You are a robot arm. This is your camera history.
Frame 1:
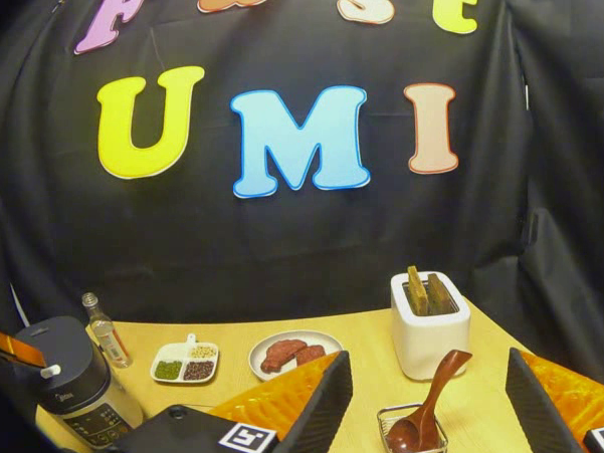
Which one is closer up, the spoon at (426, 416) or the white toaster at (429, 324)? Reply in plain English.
For the spoon at (426, 416) versus the white toaster at (429, 324), closer to the camera is the spoon.
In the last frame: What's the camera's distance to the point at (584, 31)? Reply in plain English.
The camera's distance to the point at (584, 31) comes out to 517 mm.
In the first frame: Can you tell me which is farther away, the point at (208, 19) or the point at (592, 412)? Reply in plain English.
From the camera's viewpoint, the farther of the point at (208, 19) and the point at (592, 412) is the point at (208, 19).
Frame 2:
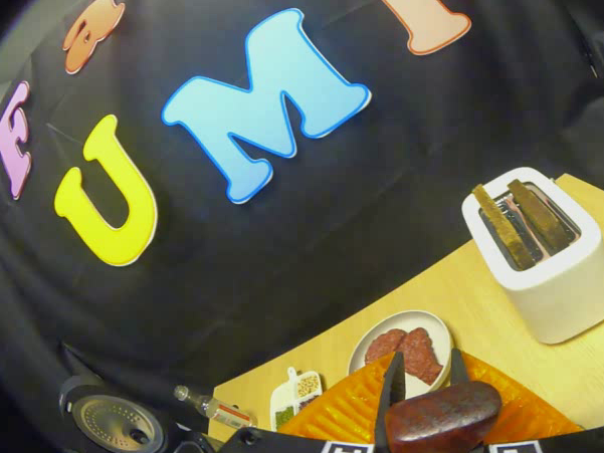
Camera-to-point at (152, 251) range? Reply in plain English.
The estimated depth of the point at (152, 251) from the camera is 708 mm.
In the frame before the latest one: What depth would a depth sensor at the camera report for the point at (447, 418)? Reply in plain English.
The camera is separated from the point at (447, 418) by 401 mm.
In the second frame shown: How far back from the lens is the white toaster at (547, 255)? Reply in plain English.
The depth of the white toaster at (547, 255) is 240 mm.
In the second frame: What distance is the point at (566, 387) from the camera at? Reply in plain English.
The camera's distance to the point at (566, 387) comes out to 234 mm.
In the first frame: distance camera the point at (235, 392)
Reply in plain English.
The point at (235, 392) has a depth from the camera of 557 mm.
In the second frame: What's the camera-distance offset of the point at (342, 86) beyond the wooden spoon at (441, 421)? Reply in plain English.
The point at (342, 86) is more remote from the camera than the wooden spoon at (441, 421) by 524 mm.
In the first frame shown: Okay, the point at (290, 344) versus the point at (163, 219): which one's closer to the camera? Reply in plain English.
Of the point at (290, 344) and the point at (163, 219), nearest the camera position is the point at (290, 344).
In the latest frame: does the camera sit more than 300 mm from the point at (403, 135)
Yes
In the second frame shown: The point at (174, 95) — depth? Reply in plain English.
The distance between the lens and the point at (174, 95) is 598 mm.
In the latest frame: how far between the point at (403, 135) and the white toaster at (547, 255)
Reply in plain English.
distance from the point at (403, 135) to the white toaster at (547, 255) is roughly 446 mm
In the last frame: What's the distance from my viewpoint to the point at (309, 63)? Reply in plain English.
Relative to the camera, the point at (309, 63) sits at a depth of 573 mm.
